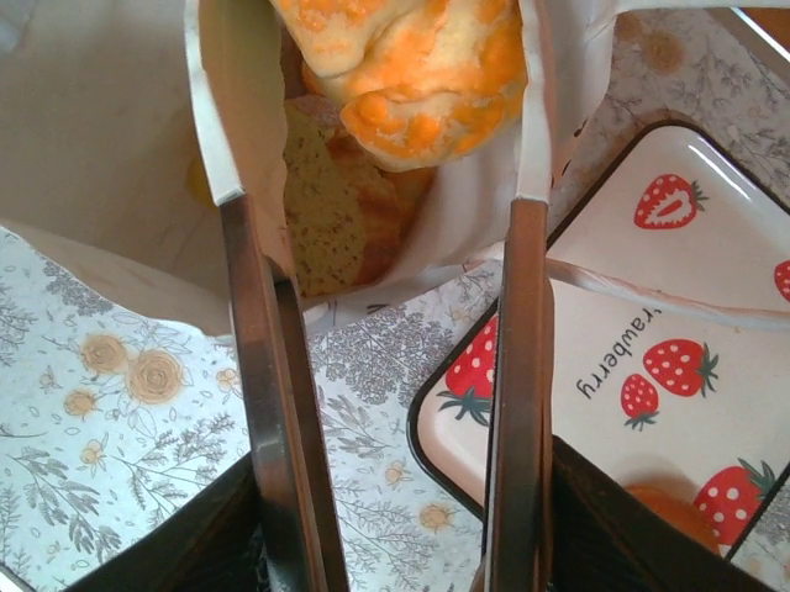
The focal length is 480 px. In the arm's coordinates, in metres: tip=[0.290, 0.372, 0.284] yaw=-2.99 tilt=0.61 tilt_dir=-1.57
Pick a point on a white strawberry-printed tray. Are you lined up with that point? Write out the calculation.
White strawberry-printed tray: at (673, 401)
Spot straight below the gripper: (366, 390)
Gap right in the image ≈ 0.247 m
Gap up in the image ≈ -0.013 m
Image right, in the arm's axes = (cos(yaw), sin(yaw)) = (cos(-2.99), sin(-2.99)) = (-0.989, -0.151)
Image up, in the arm's axes = (-sin(yaw), cos(yaw)) = (0.151, -0.989)
Move = gap right * image right + gap up * image up = 0.247 * (-0.989, -0.151) + (-0.013) * (0.151, -0.989) = (-0.246, -0.024) m
Target = tip + move = (0.290, 0.372) + (-0.246, -0.024) = (0.044, 0.348) m
Distance to move = sqrt((-0.246)^2 + (-0.024)^2) = 0.247 m
Lined up (within 0.02 m)? 0.247 >= 0.02, so no
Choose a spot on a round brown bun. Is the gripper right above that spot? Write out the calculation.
Round brown bun: at (681, 514)
Spot straight below the gripper: (366, 390)
Gap right in the image ≈ 0.225 m
Gap up in the image ≈ -0.091 m
Image right, in the arm's axes = (cos(yaw), sin(yaw)) = (cos(-2.99), sin(-2.99)) = (-0.989, -0.151)
Image up, in the arm's axes = (-sin(yaw), cos(yaw)) = (0.151, -0.989)
Move = gap right * image right + gap up * image up = 0.225 * (-0.989, -0.151) + (-0.091) * (0.151, -0.989) = (-0.236, 0.056) m
Target = tip + move = (0.290, 0.372) + (-0.236, 0.056) = (0.054, 0.428) m
Distance to move = sqrt((-0.236)^2 + 0.056^2) = 0.243 m
Lined up (within 0.02 m)? 0.243 >= 0.02, so no
